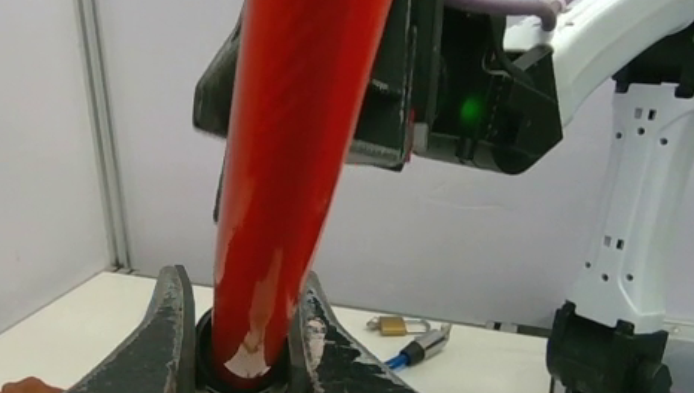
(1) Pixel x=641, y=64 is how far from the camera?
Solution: About 52.5 centimetres.
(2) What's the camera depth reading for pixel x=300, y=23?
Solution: It's roughly 6.3 centimetres from the lens.
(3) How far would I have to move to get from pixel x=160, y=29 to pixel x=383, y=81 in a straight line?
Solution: Around 83.1 centimetres.
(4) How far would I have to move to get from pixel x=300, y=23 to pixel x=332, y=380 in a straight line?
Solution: I'd say 4.6 centimetres.
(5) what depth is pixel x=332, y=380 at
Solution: 8.4 centimetres from the camera.
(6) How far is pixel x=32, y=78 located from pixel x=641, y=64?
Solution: About 80.1 centimetres.
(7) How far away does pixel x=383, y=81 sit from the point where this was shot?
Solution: Looks like 23.3 centimetres.
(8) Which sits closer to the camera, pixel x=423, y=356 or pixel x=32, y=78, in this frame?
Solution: Pixel x=423, y=356 is nearer.
